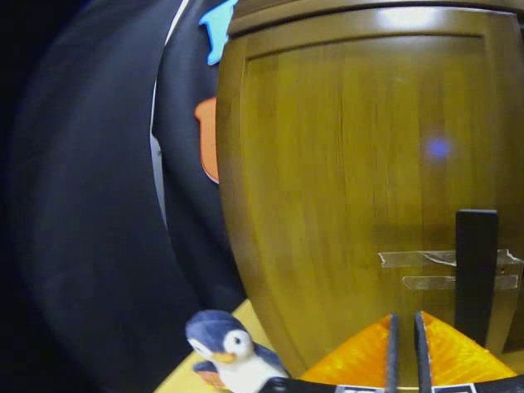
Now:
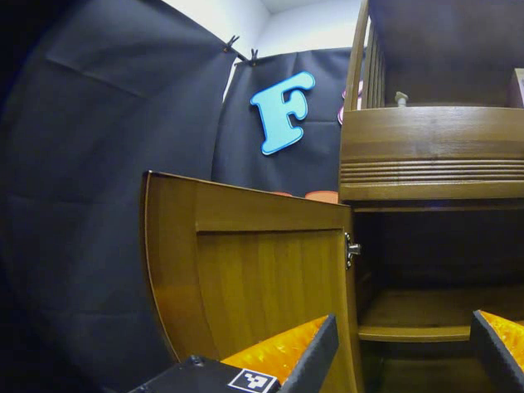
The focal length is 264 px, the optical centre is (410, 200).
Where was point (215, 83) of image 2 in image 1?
[164, 16]
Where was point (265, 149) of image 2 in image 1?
[211, 59]
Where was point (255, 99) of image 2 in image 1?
[204, 19]
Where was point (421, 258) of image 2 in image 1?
hidden
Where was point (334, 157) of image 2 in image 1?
hidden
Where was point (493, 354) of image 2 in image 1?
on the gripper
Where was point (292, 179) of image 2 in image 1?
hidden
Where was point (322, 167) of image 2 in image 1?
hidden
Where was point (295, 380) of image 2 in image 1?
on the gripper
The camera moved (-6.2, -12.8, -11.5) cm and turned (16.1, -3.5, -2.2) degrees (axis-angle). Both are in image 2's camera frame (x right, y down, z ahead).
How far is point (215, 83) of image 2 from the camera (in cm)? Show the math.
Same point in image 1: (164, 16)
Lens distortion: too large to triangulate
Estimated depth: about 65.3 cm
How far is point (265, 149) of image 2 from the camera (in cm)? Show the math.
Same point in image 1: (211, 59)
Lens distortion: too large to triangulate
Estimated depth: about 78.8 cm
